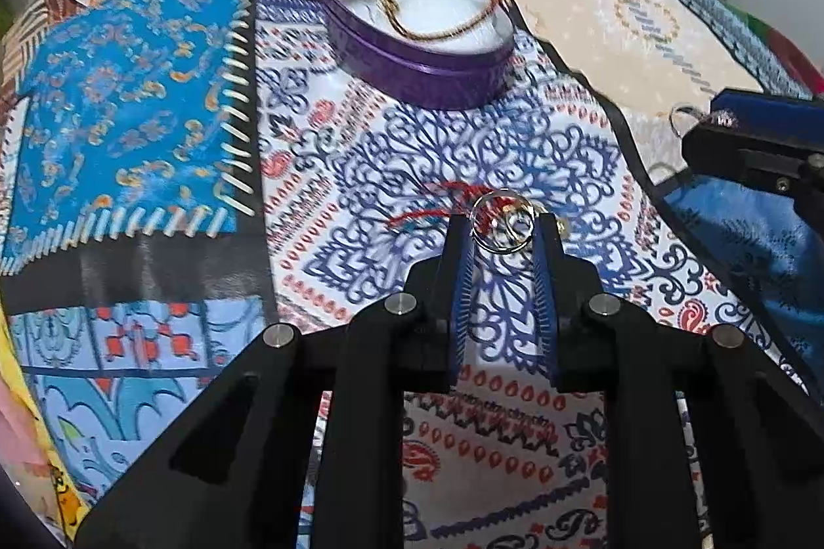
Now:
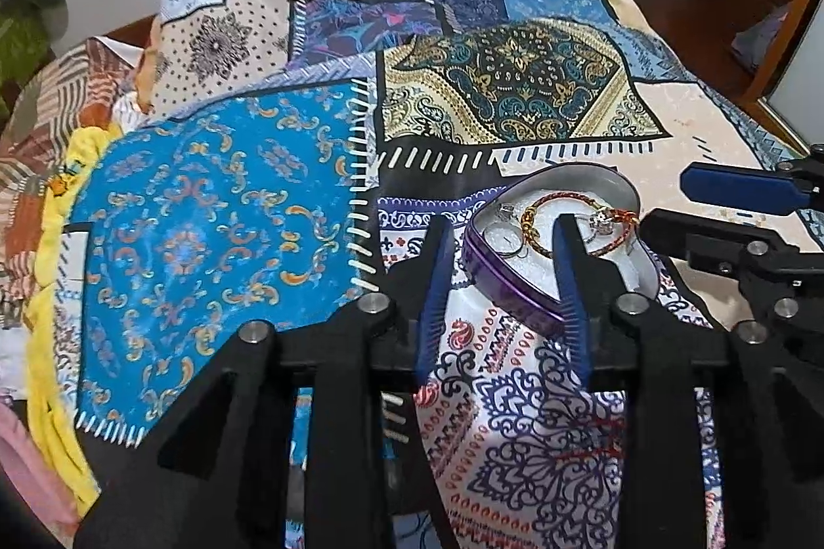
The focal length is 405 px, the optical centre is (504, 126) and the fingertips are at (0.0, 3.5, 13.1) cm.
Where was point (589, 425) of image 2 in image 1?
[438, 193]
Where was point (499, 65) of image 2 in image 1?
out of view
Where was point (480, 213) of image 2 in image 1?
out of view
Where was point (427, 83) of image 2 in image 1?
out of view
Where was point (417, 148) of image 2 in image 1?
out of view
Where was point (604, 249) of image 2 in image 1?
[467, 23]
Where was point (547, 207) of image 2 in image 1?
out of view
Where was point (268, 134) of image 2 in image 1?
out of view
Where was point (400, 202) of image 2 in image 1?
out of view
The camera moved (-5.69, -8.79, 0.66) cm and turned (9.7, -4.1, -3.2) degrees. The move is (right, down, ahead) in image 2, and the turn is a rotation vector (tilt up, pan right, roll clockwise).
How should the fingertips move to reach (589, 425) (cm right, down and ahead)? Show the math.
Same point in image 1: (438, 193)
Lens distortion: too large to triangulate
Depth ~ 14.8 cm
Right of the camera ~ 3.9 cm
Down from the camera ~ 14.0 cm
Offset = (right, down, depth) - fingertips = (3.9, 14.0, 14.8) - (0.0, 3.5, 13.1) = (3.9, 10.5, 1.7) cm
Between the fingers? no
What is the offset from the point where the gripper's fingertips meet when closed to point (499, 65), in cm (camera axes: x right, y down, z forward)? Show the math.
Same point in image 1: out of view, so can't triangulate
Depth ~ 31.1 cm
Right of the camera = (x - centre x) * depth / focal length = (499 - 504) * 31.1 / 405 = -0.4 cm
Down from the camera = (y - centre y) * depth / focal length = (65 - 126) * 31.1 / 405 = -4.7 cm
Offset = (right, down, depth) - fingertips = (-0.4, -4.7, 31.1) - (0.0, 3.5, 13.1) = (-0.4, -8.2, 18.0) cm
Between the fingers? no
